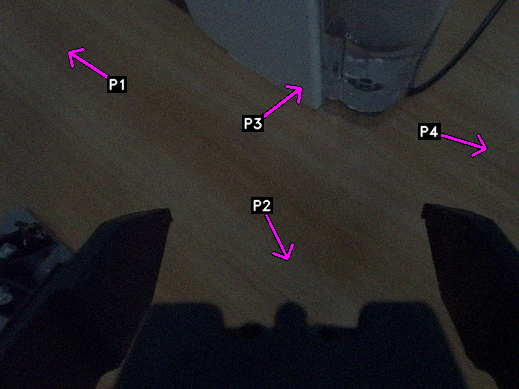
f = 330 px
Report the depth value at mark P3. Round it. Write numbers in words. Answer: thirteen inches
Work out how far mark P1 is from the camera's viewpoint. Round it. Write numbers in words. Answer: seventeen inches
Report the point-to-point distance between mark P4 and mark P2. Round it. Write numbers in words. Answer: nine inches
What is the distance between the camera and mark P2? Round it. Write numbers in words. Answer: twelve inches
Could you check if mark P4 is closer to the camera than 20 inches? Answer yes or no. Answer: yes
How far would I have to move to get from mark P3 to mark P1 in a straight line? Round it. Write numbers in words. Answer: twelve inches
